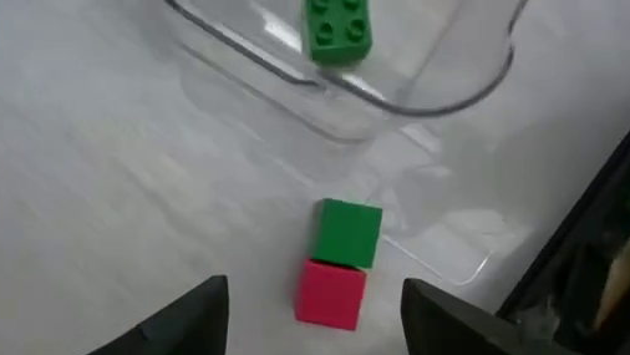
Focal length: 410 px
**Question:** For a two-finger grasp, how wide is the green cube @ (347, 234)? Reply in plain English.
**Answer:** 2.9 cm

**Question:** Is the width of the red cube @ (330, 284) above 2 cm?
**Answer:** Yes.

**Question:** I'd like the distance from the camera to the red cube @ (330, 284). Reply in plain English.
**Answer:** Roughly 19.8 cm.

